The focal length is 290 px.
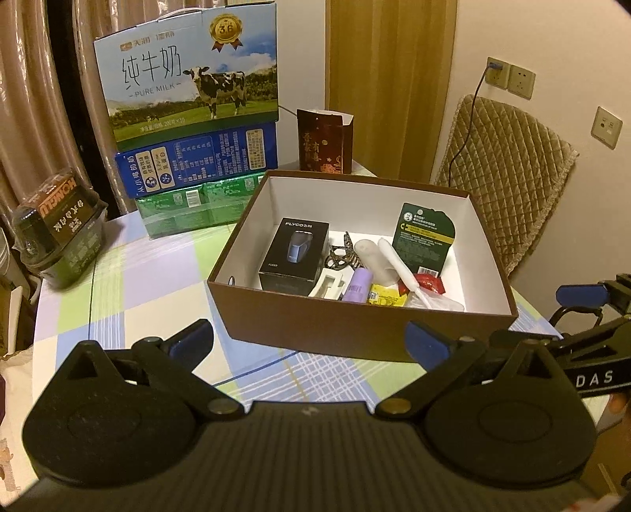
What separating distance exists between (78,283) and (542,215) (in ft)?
3.768

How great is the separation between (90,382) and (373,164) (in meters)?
0.965

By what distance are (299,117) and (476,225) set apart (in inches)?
15.96

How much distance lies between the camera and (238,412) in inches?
2.33

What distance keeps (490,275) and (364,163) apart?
0.647m

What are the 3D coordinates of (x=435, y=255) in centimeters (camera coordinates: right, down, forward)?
(19.7, 0.5, 43.4)

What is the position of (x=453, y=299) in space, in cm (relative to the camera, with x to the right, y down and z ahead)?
(22.5, 7.6, 41.9)

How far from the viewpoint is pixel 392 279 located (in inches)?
16.81

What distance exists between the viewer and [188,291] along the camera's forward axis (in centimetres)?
44.2

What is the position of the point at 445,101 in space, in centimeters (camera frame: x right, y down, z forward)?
(48.5, -53.9, 87.7)

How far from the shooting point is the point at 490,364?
7.5cm

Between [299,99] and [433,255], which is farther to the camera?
[299,99]

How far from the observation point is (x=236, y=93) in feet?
1.295

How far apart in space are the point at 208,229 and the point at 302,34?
0.492 m

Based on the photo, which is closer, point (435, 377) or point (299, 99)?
point (435, 377)

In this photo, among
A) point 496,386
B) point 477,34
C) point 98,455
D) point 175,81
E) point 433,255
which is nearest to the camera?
point 98,455

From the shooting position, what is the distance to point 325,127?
557 mm

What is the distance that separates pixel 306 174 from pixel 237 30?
0.259m

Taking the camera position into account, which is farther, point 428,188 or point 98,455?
point 428,188

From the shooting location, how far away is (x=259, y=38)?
13.41 inches

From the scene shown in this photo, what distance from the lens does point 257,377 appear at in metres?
0.348

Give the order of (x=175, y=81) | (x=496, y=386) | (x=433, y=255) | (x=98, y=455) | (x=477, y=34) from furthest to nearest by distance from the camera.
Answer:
1. (x=477, y=34)
2. (x=433, y=255)
3. (x=175, y=81)
4. (x=496, y=386)
5. (x=98, y=455)

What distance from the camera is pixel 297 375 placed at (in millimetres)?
351
